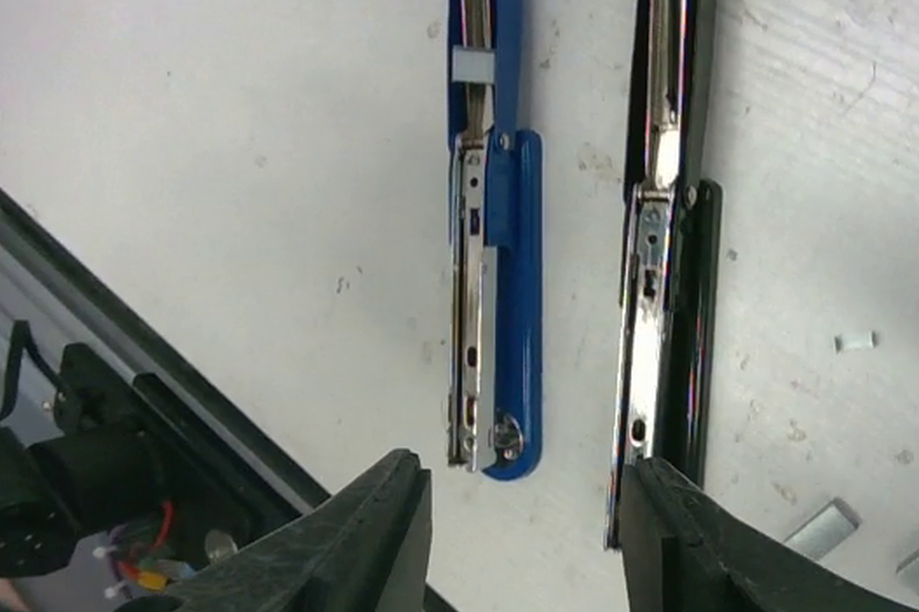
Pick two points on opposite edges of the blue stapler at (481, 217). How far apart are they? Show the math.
Real size ≈ 3.7 cm
Edges: (450, 217), (539, 217)
Apparent size = 539 − 450 = 89 px
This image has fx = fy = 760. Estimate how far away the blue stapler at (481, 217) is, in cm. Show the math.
Distance = focal length × real size ÷ apparent size = 760 × 3.7 ÷ 89 = 31.6 cm
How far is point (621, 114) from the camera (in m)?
0.296
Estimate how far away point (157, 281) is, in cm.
46.1
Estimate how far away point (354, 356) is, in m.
0.389
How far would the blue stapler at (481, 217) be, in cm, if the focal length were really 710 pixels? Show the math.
Distance = focal length × real size ÷ apparent size = 710 × 3.7 ÷ 89 = 29.5 cm
